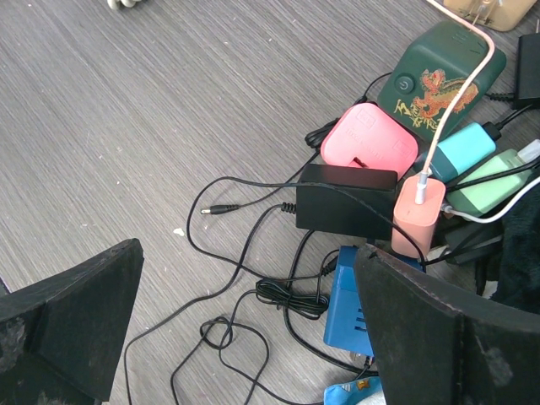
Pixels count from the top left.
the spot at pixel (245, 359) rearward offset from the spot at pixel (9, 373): 0.252 m.
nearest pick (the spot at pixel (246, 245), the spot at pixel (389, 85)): The spot at pixel (389, 85).
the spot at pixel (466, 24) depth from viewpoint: 0.295 m.
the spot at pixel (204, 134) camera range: 0.343 m.
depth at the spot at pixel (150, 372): 0.335 m.
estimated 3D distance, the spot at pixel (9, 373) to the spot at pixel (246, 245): 0.259 m.
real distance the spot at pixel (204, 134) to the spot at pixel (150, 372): 0.230 m.
